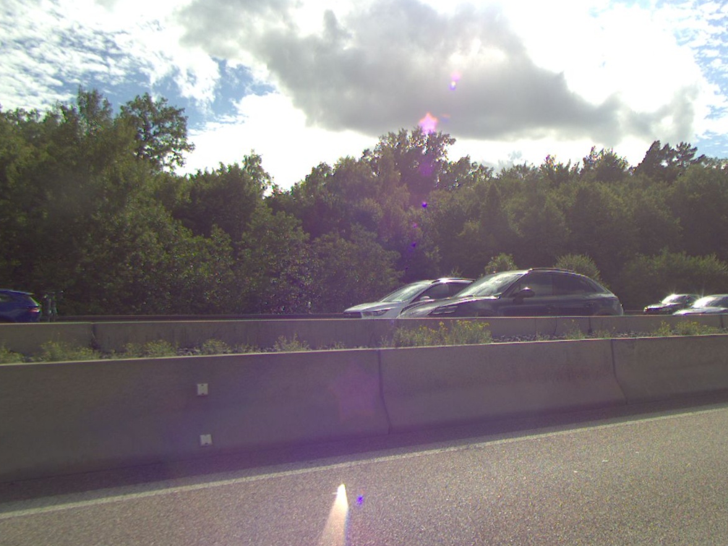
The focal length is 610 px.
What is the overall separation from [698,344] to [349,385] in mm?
5767

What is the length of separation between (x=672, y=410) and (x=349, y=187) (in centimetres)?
4980

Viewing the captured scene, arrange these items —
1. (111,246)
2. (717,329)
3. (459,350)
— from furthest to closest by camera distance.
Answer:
(111,246) > (717,329) > (459,350)

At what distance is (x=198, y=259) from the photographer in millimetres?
34597

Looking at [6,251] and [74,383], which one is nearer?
[74,383]

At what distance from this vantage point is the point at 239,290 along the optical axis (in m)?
34.8

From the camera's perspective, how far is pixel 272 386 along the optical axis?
5731 millimetres

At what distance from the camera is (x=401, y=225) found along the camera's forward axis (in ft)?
178

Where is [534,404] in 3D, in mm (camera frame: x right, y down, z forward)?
(1977, 1468, 6922)

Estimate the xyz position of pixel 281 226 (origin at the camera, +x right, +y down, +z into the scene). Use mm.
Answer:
(-4760, -2609, 35986)

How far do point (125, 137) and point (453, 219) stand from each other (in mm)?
36392

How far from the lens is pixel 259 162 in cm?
5405

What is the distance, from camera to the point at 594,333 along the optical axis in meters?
7.97

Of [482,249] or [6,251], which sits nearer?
[6,251]

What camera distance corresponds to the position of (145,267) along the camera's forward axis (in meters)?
33.2

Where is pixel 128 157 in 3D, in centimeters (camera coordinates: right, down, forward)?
(-1206, -573, 3233)

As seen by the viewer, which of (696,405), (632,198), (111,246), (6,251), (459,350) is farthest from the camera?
(632,198)

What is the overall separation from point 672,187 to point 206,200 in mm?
54718

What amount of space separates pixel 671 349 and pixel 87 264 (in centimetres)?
2842

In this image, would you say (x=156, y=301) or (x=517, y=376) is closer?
(x=517, y=376)

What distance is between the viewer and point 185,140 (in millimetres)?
69101

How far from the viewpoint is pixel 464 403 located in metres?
6.53

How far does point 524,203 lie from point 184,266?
41.7 meters
